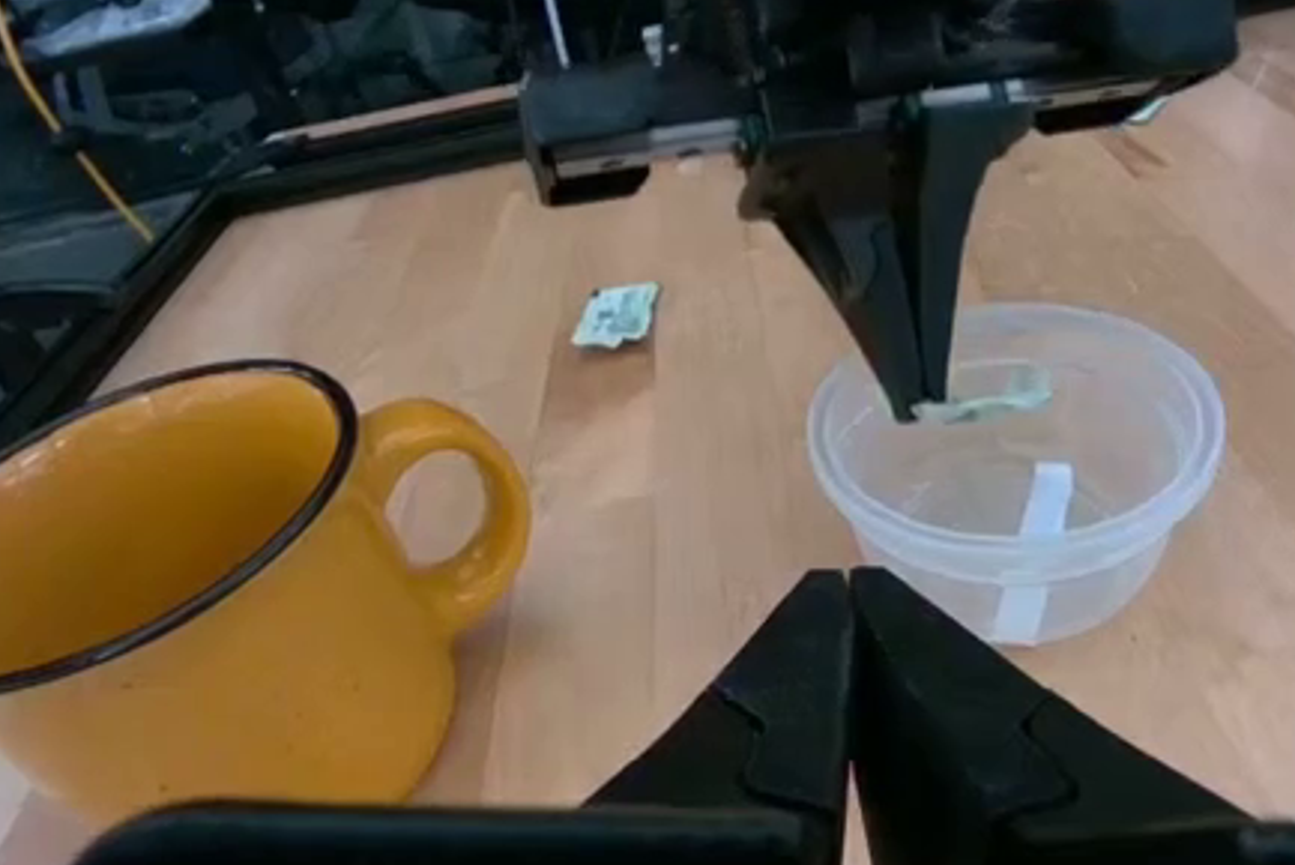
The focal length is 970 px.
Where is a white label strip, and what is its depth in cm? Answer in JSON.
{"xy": [1054, 483], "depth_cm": 30.8}
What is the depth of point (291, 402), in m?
0.258
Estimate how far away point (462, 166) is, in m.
0.649
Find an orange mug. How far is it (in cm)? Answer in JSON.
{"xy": [103, 567], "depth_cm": 26.4}
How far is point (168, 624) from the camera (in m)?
0.188
